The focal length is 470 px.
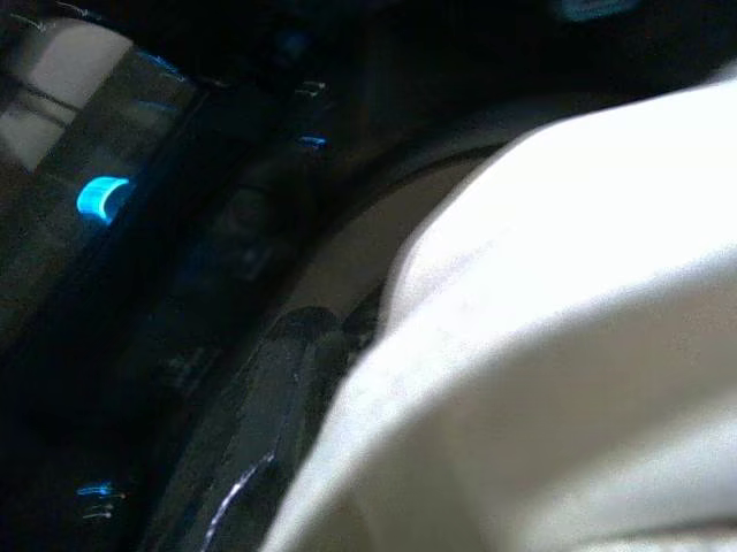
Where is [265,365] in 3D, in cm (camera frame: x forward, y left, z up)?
(7.2, 1.7, -1.4)

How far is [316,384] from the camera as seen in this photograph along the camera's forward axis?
6.7cm

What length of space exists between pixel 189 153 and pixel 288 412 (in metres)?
0.317

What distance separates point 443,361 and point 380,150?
1.120 ft

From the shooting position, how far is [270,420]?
0.201 ft

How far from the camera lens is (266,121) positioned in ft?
1.149

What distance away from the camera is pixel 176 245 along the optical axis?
0.360 metres

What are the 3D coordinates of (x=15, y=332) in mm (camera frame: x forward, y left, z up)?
(318, 246, -38)

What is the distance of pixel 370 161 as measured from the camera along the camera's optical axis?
39.1 centimetres

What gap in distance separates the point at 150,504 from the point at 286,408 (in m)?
0.428

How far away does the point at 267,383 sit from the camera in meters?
0.067

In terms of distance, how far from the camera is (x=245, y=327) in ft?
1.401

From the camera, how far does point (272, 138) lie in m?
0.359

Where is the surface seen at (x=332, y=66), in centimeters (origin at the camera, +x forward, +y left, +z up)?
(34.8, 3.0, 15.9)

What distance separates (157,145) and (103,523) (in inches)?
12.07

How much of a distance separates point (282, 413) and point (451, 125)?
322 mm

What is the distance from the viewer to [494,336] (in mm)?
63
